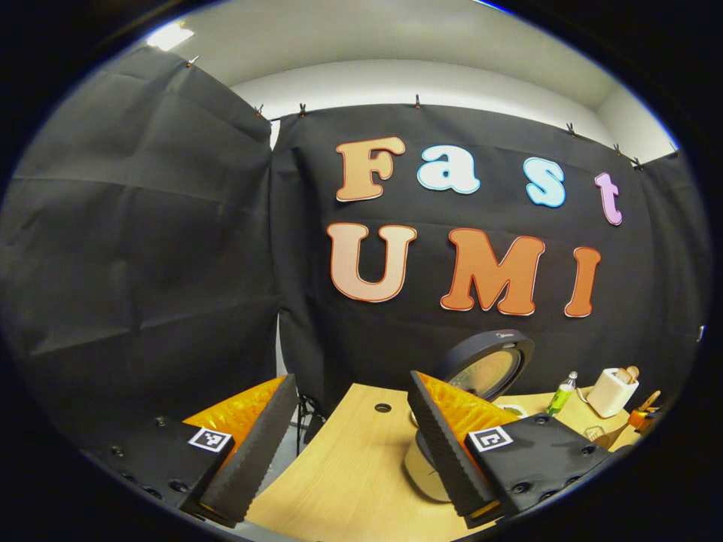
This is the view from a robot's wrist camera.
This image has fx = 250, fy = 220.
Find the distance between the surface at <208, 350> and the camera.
The surface at <208, 350> sits about 606 mm away.
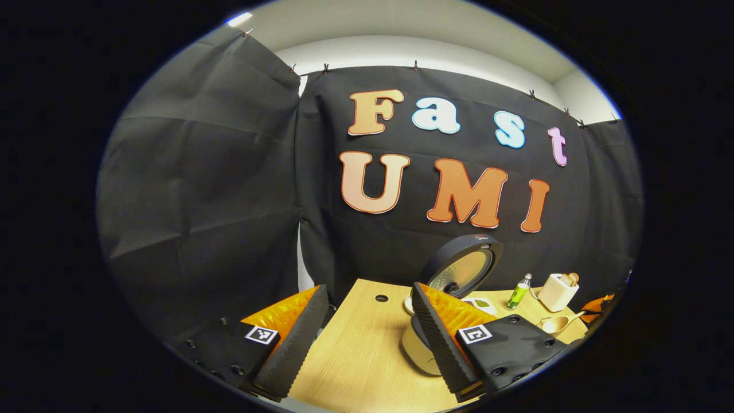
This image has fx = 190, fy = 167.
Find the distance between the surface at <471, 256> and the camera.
The surface at <471, 256> sits about 367 mm away.
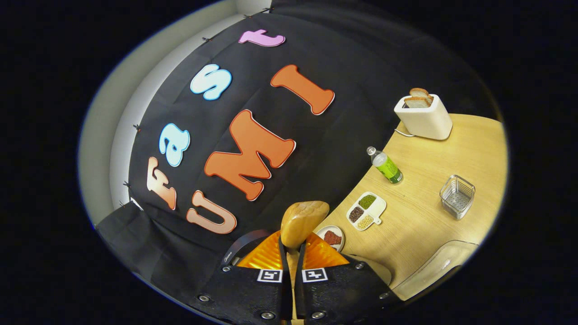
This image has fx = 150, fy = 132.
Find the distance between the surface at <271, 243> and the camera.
The surface at <271, 243> sits about 107 mm away.
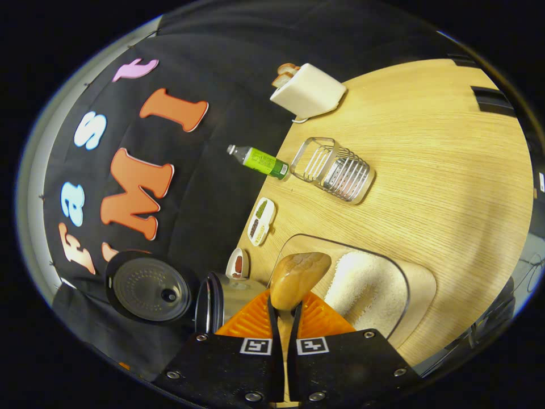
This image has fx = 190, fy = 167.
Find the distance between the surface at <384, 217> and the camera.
The surface at <384, 217> sits about 226 mm away.
